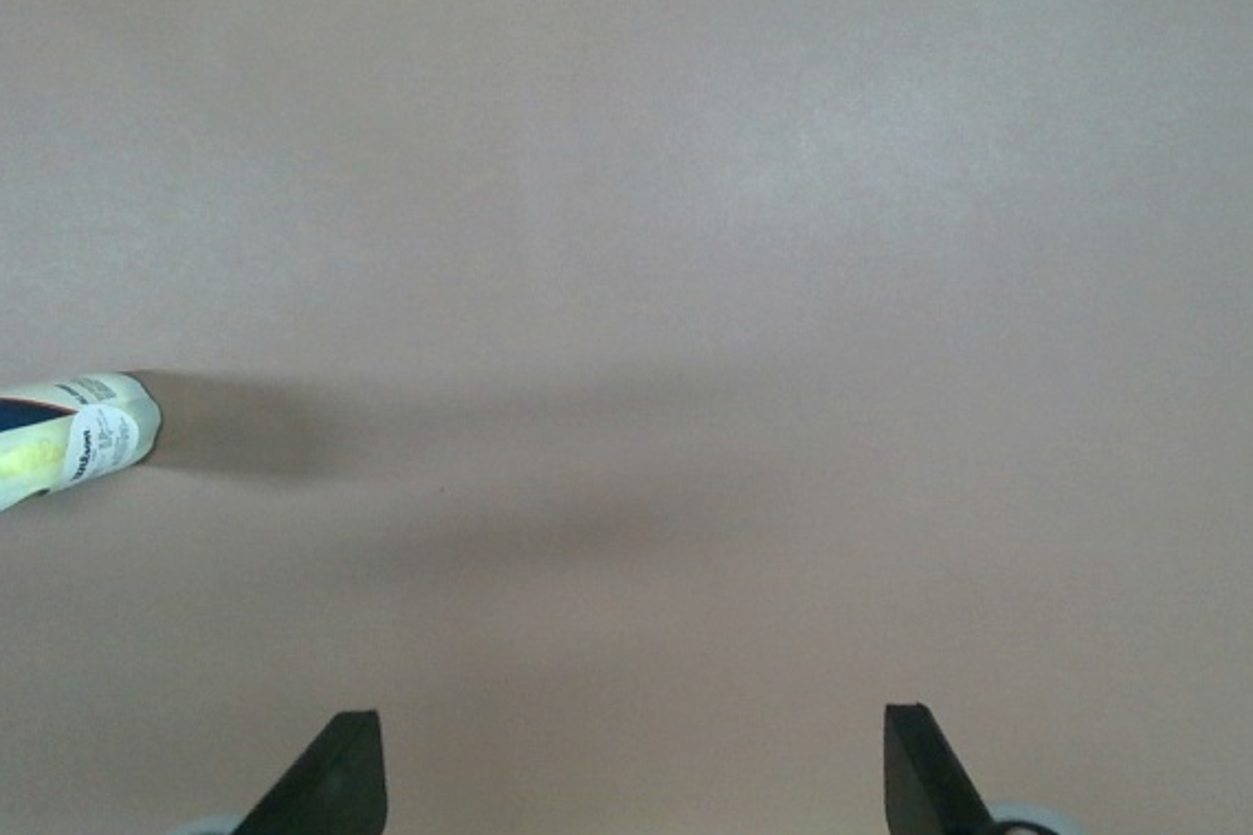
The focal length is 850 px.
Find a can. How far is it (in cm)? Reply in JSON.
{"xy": [60, 442], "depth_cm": 53.7}
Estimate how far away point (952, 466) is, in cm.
62.0
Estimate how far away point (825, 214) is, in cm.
58.9
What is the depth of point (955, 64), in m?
0.567
